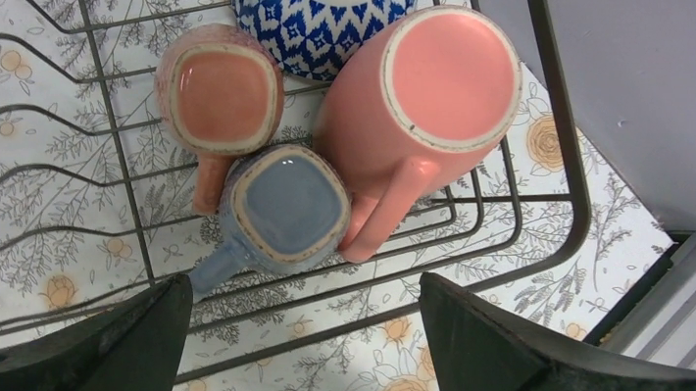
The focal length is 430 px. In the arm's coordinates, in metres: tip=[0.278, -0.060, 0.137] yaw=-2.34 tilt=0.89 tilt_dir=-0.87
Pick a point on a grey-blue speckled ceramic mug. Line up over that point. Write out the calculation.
Grey-blue speckled ceramic mug: at (283, 207)
Going straight down, the gripper lands at: (298, 277)
Offset right in the picture ≈ -0.006 m
Offset up in the picture ≈ 0.028 m
Picture right, in the arm's axes = (cos(yaw), sin(yaw)) = (cos(-2.34), sin(-2.34)) = (-0.696, -0.718)
Picture up, in the arm's axes = (-sin(yaw), cos(yaw)) = (0.718, -0.696)
Move = offset right × picture right + offset up × picture up = -0.006 × (-0.696, -0.718) + 0.028 × (0.718, -0.696) = (0.024, -0.015) m
Target = tip + move = (0.278, -0.060) + (0.024, -0.015) = (0.302, -0.075) m
Distance to move = √(0.024² + (-0.015)²) = 0.028 m
Already lined up (within 0.02 m)? 0.028 ≥ 0.02, so no
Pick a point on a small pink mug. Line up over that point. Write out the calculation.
Small pink mug: at (218, 73)
Going straight down, the gripper lands at: (298, 277)
Offset right in the picture ≈ -0.031 m
Offset up in the picture ≈ 0.080 m
Picture right, in the arm's axes = (cos(yaw), sin(yaw)) = (cos(-2.34), sin(-2.34)) = (-0.696, -0.718)
Picture up, in the arm's axes = (-sin(yaw), cos(yaw)) = (0.718, -0.696)
Move = offset right × picture right + offset up × picture up = -0.031 × (-0.696, -0.718) + 0.080 × (0.718, -0.696) = (0.079, -0.033) m
Target = tip + move = (0.278, -0.060) + (0.079, -0.033) = (0.357, -0.093) m
Distance to move = √(0.079² + (-0.033)²) = 0.086 m
Already lined up (within 0.02 m)? 0.086 ≥ 0.02, so no
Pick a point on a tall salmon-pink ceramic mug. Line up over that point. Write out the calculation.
Tall salmon-pink ceramic mug: at (417, 114)
Going straight down, the gripper lands at: (298, 277)
Offset right in the picture ≈ 0.044 m
Offset up in the picture ≈ 0.062 m
Picture right, in the arm's axes = (cos(yaw), sin(yaw)) = (cos(-2.34), sin(-2.34)) = (-0.696, -0.718)
Picture up, in the arm's axes = (-sin(yaw), cos(yaw)) = (0.718, -0.696)
Move = offset right × picture right + offset up × picture up = 0.044 × (-0.696, -0.718) + 0.062 × (0.718, -0.696) = (0.014, -0.075) m
Target = tip + move = (0.278, -0.060) + (0.014, -0.075) = (0.292, -0.135) m
Distance to move = √(0.014² + (-0.075)²) = 0.076 m
Already lined up (within 0.02 m)? 0.076 ≥ 0.02, so no
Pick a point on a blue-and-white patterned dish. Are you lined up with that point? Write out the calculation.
Blue-and-white patterned dish: at (313, 26)
Going straight down, the gripper lands at: (298, 277)
Offset right in the picture ≈ 0.013 m
Offset up in the picture ≈ 0.127 m
Picture right, in the arm's axes = (cos(yaw), sin(yaw)) = (cos(-2.34), sin(-2.34)) = (-0.696, -0.718)
Picture up, in the arm's axes = (-sin(yaw), cos(yaw)) = (0.718, -0.696)
Move = offset right × picture right + offset up × picture up = 0.013 × (-0.696, -0.718) + 0.127 × (0.718, -0.696) = (0.082, -0.098) m
Target = tip + move = (0.278, -0.060) + (0.082, -0.098) = (0.360, -0.158) m
Distance to move = √(0.082² + (-0.098)²) = 0.128 m
Lined up (within 0.02 m)? 0.128 ≥ 0.02, so no
